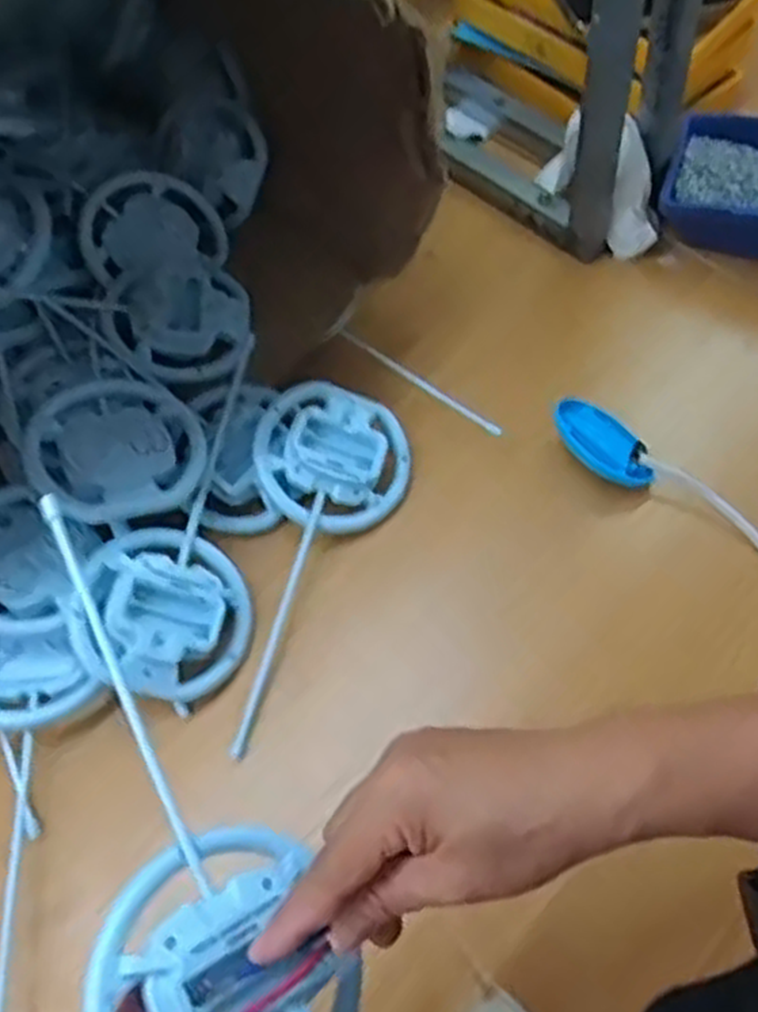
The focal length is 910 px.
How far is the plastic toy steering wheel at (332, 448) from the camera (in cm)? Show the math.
Edges: (251, 458), (412, 459)
True span ≈ 11.0 cm
Apparent span = √((412 − 251)² + (459 − 458)²) = 161 px
Distance = focal length × true span ÷ apparent span = 910 × 11.0 ÷ 161 = 62.2 cm
